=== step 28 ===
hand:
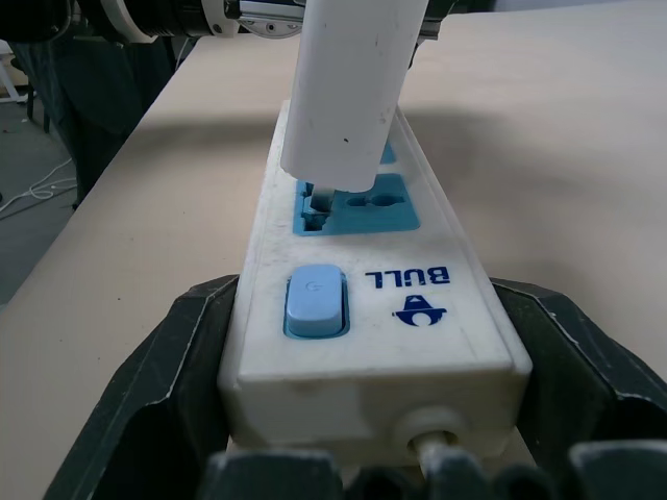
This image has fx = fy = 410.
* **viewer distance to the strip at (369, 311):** 0.08m
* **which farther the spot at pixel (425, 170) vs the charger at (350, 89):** the spot at pixel (425, 170)
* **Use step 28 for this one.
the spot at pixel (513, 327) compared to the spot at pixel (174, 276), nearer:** the spot at pixel (513, 327)
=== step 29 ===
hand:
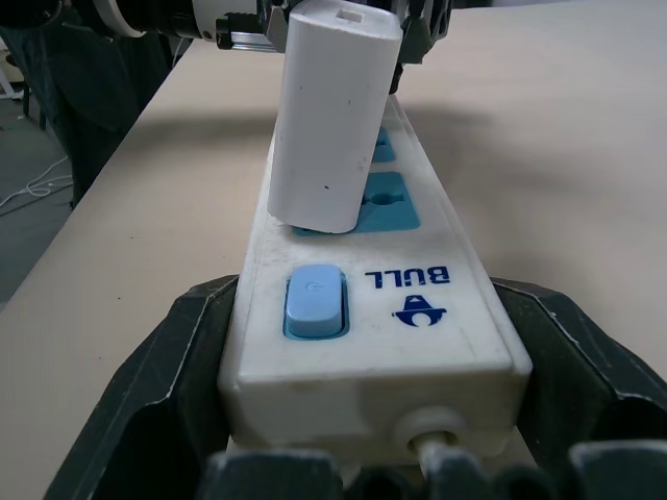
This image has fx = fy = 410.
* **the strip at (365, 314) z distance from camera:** 0.08m
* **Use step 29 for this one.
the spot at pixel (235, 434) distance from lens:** 0.07m
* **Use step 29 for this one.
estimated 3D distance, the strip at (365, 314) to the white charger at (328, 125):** 0.04m
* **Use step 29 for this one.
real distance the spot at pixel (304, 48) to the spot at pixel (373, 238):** 0.04m
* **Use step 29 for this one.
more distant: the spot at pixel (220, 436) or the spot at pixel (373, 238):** the spot at pixel (373, 238)
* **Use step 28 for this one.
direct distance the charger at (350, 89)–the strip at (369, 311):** 0.04m
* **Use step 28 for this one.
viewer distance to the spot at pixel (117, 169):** 0.24m
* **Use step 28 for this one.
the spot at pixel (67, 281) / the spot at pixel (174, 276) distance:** 0.04m
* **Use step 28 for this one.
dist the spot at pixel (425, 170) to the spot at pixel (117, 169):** 0.19m
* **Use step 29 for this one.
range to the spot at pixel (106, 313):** 0.14m
